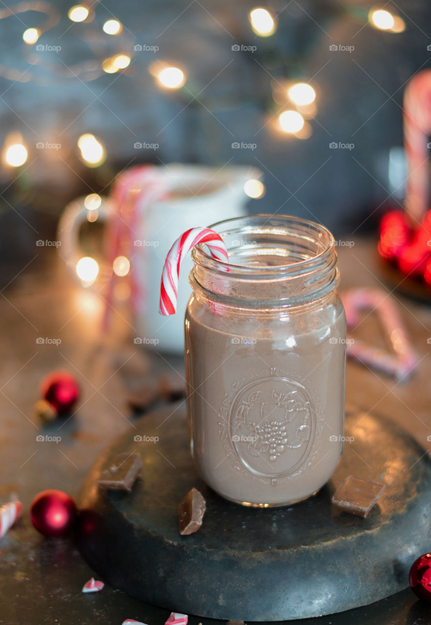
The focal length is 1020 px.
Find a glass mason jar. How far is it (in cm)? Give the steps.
Position in the image: (265, 360)
Endpoints: (263, 505), (268, 215)
Size in the image = √((268 - 263)² + (505 - 215)²) = 290 px
True size ≈ 13.4 cm
Depth = focal length × true size / size in the image = 1020 × 13.4 / 290 = 47.1 cm
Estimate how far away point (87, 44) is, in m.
0.76
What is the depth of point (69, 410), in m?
0.62
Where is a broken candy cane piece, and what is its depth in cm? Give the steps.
Position in the image: (391, 330)
Endpoints: (356, 289), (403, 379)
Size in the image = √((403 - 356)² + (379 - 289)²) = 102 px
True size ≈ 6.6 cm
Depth = focal length × true size / size in the image = 1020 × 6.6 / 102 = 66.0 cm
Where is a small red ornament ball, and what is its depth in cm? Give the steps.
Position in the image: (53, 512)
Endpoints: (42, 490), (63, 534)
Size in the image = √((63 - 42)² + (534 - 490)²) = 49 px
True size ≈ 2.4 cm
Depth = focal length × true size / size in the image = 1020 × 2.4 / 49 = 50.0 cm
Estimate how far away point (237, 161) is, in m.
0.86
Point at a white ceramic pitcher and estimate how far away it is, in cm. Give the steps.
Position in the image: (160, 235)
Endpoints: (114, 304), (212, 167)
Size in the image = √((212 - 114)² + (304 - 167)²) = 168 px
True size ≈ 10.9 cm
Depth = focal length × true size / size in the image = 1020 × 10.9 / 168 = 66.2 cm
